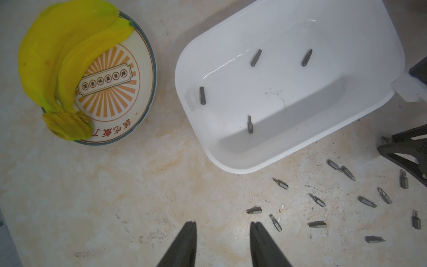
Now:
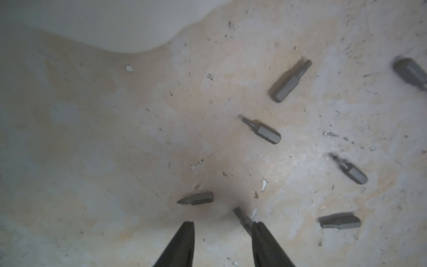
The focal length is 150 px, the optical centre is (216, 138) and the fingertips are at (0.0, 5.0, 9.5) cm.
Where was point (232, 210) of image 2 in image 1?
[269, 217]
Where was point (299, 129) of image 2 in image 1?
[295, 183]
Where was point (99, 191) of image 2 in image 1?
[214, 206]
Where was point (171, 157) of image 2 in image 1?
[245, 193]
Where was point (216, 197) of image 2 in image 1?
[262, 211]
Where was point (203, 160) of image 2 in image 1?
[258, 194]
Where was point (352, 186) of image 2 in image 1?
[320, 208]
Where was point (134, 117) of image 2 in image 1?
[233, 177]
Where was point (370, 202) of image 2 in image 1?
[330, 216]
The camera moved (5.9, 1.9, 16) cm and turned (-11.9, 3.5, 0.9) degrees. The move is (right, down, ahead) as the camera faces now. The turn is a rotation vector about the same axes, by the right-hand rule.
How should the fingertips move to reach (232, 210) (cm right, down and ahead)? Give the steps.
Match in image 1: (269, 217)
Lens distortion: small, but non-square pixels can throw off triangulation
Estimated depth: about 10.1 cm
Right of the camera: about 1.0 cm
Down from the camera: about 4.6 cm
From the fingertips = (right, down, depth) - fingertips = (1.0, 4.6, 10.1) - (0.0, 5.0, 9.5) = (1.0, -0.4, 0.6) cm
Would the fingertips close on that exact spot? maybe
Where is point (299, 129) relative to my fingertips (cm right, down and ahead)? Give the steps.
Match in image 1: (295, 183)
Lens distortion: small, but non-square pixels can throw off triangulation
Estimated depth: about 8.8 cm
Right of the camera = (x - centre x) * depth / focal length = (299 - 216) * 8.8 / 150 = 4.9 cm
Down from the camera = (y - centre y) * depth / focal length = (129 - 138) * 8.8 / 150 = -0.5 cm
From the fingertips = (right, down, depth) - fingertips = (4.9, -0.5, 8.8) - (0.0, 5.0, 9.5) = (4.9, -5.5, -0.7) cm
Would the fingertips close on that exact spot? no
